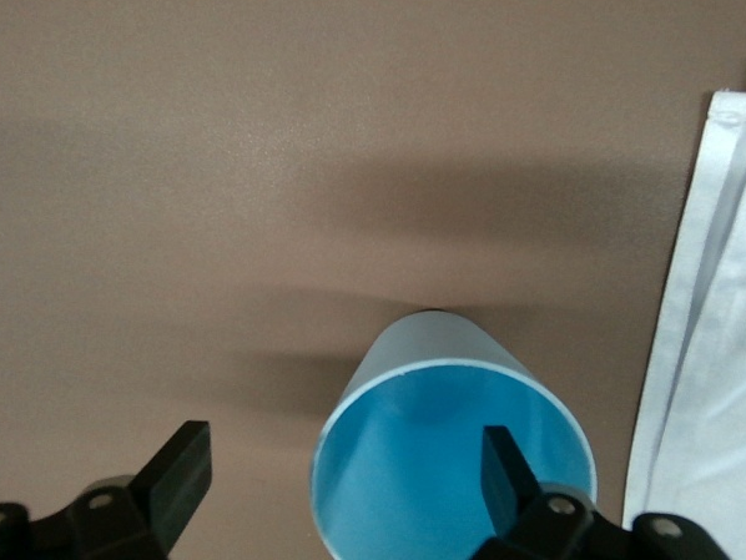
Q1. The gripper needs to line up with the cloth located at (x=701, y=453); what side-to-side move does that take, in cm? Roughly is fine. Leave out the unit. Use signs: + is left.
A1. -15

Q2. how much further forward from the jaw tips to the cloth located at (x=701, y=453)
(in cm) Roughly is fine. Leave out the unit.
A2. 4

